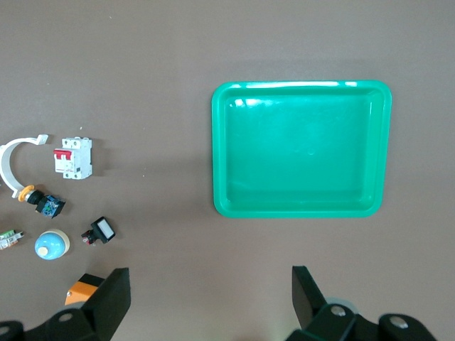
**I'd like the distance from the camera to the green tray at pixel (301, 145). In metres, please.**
0.548 metres

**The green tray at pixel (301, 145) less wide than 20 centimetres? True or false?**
false

